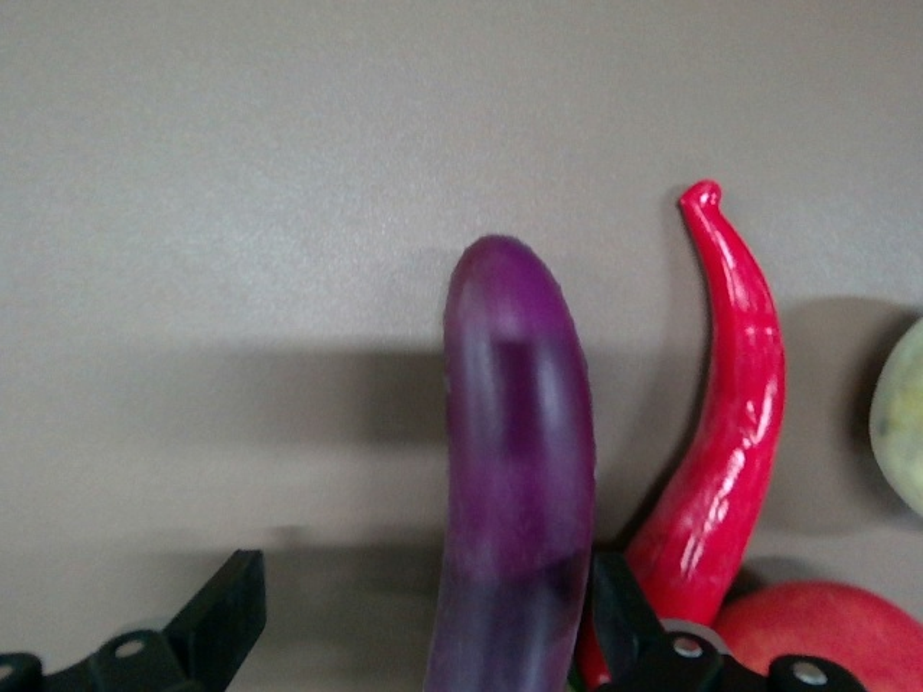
**Is the x-value of the eggplant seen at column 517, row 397 larger than that of the red fruit seen at column 841, row 623 in the image?
[A] yes
[B] no**
[B]

**If I crop the image to keep only what lies left of the gripper, will the red fruit seen at column 841, row 623 still be in the crop?
[A] yes
[B] no**
[B]

